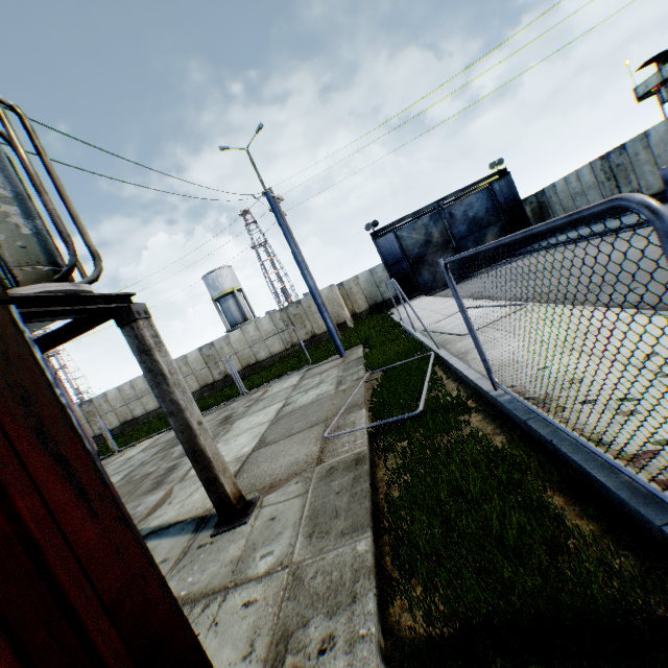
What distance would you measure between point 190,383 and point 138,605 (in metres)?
26.4

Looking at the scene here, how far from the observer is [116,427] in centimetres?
2641

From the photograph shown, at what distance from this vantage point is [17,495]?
42.3 inches

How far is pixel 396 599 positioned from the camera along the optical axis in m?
2.78

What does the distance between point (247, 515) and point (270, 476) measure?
3.53ft

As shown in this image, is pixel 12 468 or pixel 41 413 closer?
pixel 12 468

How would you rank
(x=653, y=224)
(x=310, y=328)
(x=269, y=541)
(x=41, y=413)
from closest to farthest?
1. (x=41, y=413)
2. (x=653, y=224)
3. (x=269, y=541)
4. (x=310, y=328)

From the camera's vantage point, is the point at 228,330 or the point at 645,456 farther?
the point at 228,330

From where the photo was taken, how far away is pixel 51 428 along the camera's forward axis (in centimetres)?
125

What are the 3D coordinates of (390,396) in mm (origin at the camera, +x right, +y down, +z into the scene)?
(1235, 1348, 7250)

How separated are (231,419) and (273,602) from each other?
33.1ft

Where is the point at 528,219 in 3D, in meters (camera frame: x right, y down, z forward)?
(14.70, -8.63, 25.22)

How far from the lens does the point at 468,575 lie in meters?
2.52

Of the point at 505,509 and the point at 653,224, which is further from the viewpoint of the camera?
the point at 505,509

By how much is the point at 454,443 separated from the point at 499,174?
27.1 meters

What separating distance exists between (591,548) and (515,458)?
4.50 feet

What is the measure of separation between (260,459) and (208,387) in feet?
66.0

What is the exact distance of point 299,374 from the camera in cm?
1570

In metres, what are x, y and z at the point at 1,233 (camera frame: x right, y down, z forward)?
(-3.43, -1.04, 3.44)

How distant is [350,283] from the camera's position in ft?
88.1

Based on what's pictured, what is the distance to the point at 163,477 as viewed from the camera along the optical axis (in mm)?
9023

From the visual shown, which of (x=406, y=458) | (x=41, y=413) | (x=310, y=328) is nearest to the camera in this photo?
(x=41, y=413)

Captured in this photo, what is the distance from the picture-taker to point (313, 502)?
447cm
